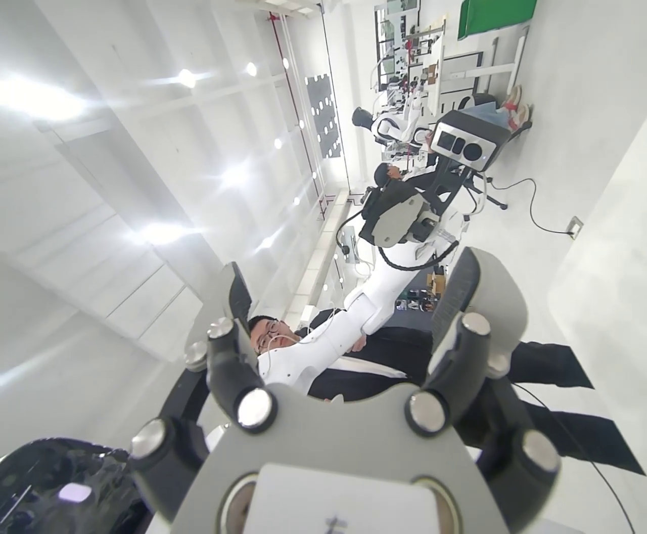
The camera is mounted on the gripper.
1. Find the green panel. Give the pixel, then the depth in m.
[498, 16], 1.7m
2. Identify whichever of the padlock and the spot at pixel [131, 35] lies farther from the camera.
can't see any padlock
